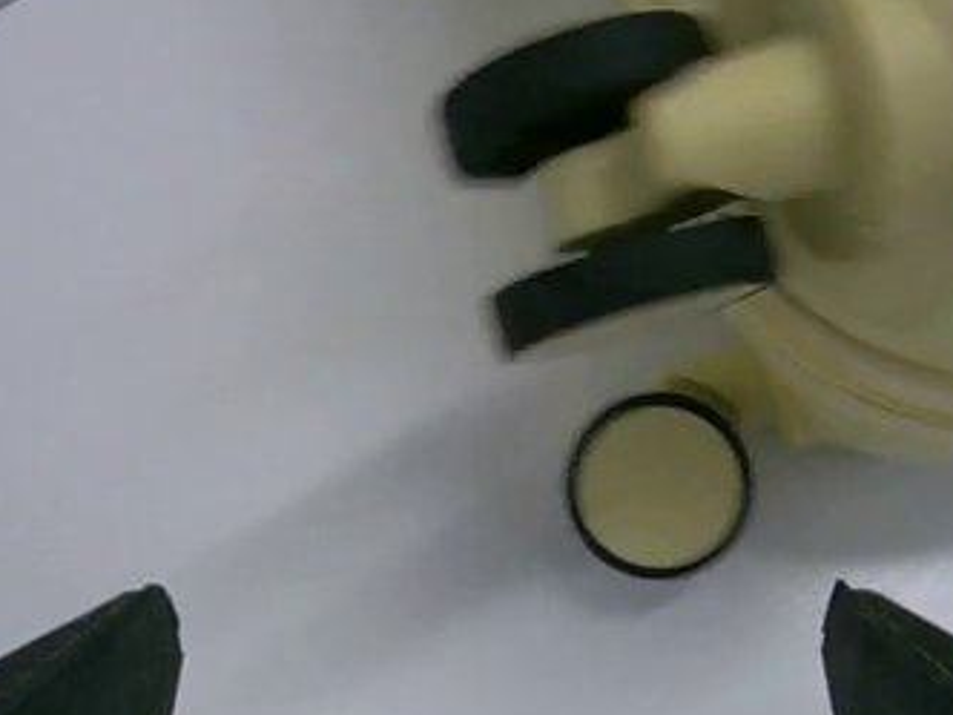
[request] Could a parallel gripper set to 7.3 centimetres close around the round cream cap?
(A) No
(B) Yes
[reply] B
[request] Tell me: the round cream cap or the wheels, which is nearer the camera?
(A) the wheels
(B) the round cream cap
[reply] A
